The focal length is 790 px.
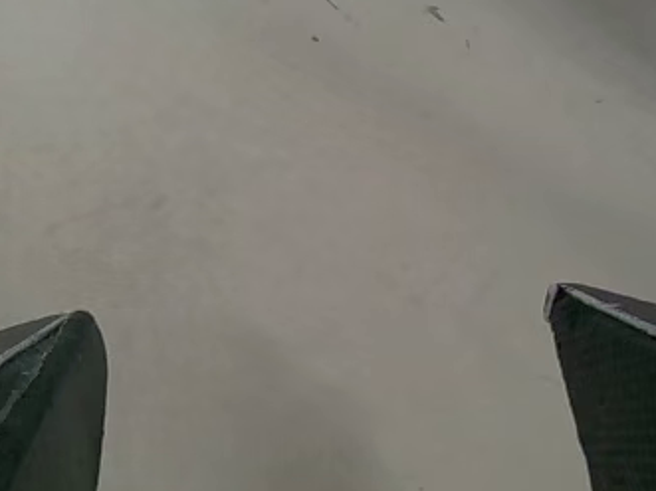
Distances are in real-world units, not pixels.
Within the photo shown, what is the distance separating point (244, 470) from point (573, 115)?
15.6cm

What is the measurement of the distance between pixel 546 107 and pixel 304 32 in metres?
0.073

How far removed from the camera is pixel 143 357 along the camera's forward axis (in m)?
0.136

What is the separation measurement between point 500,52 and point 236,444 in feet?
0.538

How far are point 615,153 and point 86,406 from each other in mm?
183

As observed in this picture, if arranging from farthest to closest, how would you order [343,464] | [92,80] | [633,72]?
[633,72] → [92,80] → [343,464]

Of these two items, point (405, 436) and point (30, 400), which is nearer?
point (30, 400)

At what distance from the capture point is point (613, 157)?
22.9cm

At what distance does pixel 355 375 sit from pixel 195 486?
39mm

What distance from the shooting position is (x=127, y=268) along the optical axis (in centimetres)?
14.8

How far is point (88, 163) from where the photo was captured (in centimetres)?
16.2

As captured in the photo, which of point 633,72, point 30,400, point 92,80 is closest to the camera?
point 30,400

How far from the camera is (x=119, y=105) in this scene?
0.177 metres

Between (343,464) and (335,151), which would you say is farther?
(335,151)

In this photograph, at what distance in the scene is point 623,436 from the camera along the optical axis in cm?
8.6

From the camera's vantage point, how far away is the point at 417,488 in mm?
136

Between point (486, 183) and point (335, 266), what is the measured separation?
0.056 metres

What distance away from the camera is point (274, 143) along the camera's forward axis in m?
0.186

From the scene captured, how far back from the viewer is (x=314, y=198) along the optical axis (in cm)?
17.8

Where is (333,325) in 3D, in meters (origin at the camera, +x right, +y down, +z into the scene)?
(0.001, 0.016, 0.155)

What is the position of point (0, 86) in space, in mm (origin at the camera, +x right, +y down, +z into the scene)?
(-72, -35, 168)

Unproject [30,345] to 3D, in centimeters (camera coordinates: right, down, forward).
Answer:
(-3.0, 1.0, 7.7)

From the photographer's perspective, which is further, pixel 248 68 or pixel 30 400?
pixel 248 68
